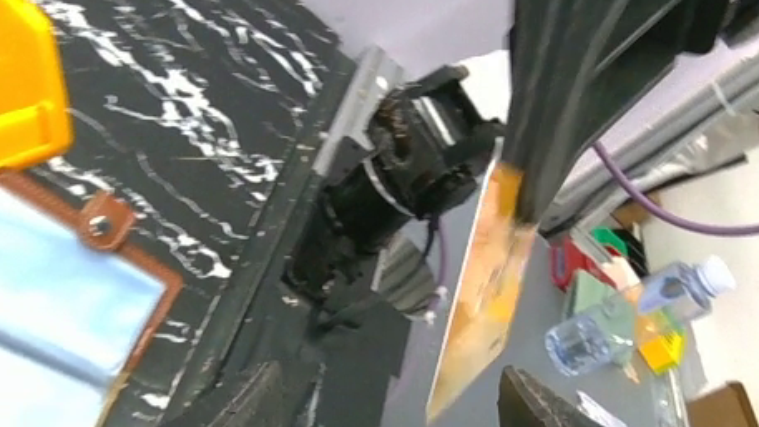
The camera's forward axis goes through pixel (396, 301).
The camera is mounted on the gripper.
Prompt: Camera-frame coordinates of the gold credit card (x right, y forward, z up), in centimetres?
Response: (2.6, 16.5, 1.4)

